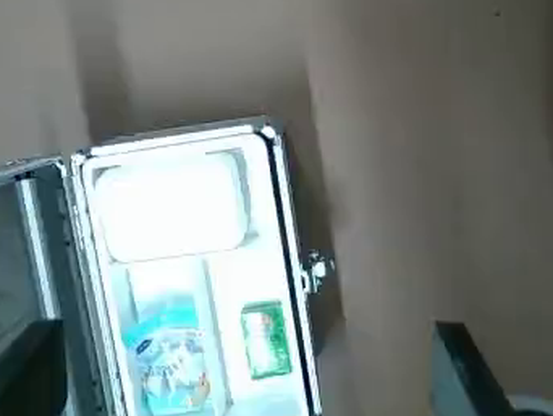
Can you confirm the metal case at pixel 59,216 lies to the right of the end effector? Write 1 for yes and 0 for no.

0

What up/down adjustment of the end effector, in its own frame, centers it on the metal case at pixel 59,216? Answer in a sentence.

The TCP, moving up or down in the end effector's frame to center on the metal case at pixel 59,216, needs to go 5.7 centimeters down.

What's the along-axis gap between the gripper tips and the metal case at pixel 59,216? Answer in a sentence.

The forward distance from the fingertips along the gripper's pointing direction to the metal case at pixel 59,216 is 31.7 centimeters.

